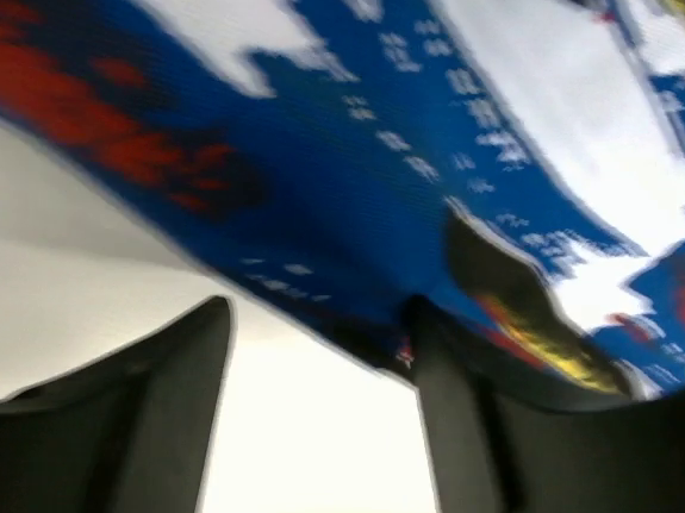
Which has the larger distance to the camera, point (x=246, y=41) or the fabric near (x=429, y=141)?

the fabric near (x=429, y=141)

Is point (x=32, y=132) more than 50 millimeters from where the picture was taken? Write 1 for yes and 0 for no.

1

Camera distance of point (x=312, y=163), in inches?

5 inches

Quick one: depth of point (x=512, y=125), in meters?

0.12 meters

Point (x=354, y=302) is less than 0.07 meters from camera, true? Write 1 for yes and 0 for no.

0

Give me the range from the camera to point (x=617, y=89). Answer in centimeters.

12 centimeters

